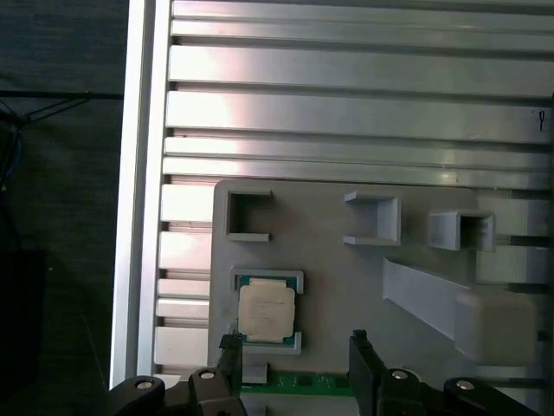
depth of the grey holder plate at (346,286)
(in m) Answer in a sentence.
=> Seen from the camera, the grey holder plate at (346,286) lies at a depth of 0.280 m.
Given 0.6 m, is pixel (289,400) nearer the camera than that?
=> Yes.
Estimate how far from the lens pixel (486,55) is. (in m) Answer in a sentence.
=> The image puts pixel (486,55) at a depth of 0.292 m.
What's the distance to pixel (78,169) from the camera position, in m? Answer in a sentence.
=> Measured from the camera, pixel (78,169) is 1.156 m away.
Need the farther of pixel (161,310) and pixel (85,120) from the camera. Answer in a sentence.
=> Of pixel (161,310) and pixel (85,120), the camera is farther from pixel (85,120).
